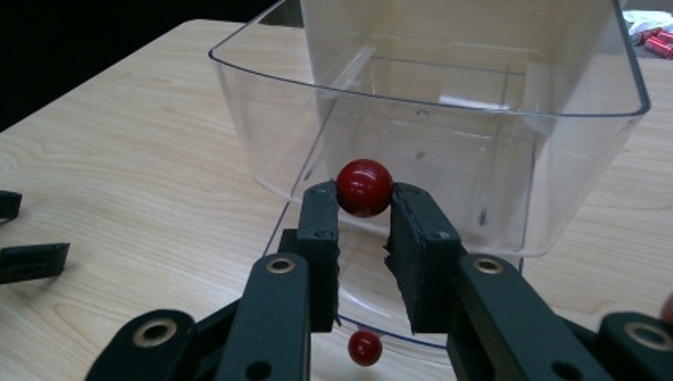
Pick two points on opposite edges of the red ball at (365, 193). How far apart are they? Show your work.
Actual size ≈ 1.9 cm
Opposite edges: (365, 159), (365, 216)
Apparent size = 216 - 159 = 57 px
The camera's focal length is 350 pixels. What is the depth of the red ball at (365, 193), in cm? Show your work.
Depth = focal length × actual size / apparent size = 350 × 1.9 / 57 = 11.7 cm
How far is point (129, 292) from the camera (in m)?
0.242
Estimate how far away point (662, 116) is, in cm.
32.2
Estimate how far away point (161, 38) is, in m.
0.557
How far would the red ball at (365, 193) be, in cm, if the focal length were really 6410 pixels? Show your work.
Depth = focal length × actual size / apparent size = 6410 × 1.9 / 57 = 213.7 cm
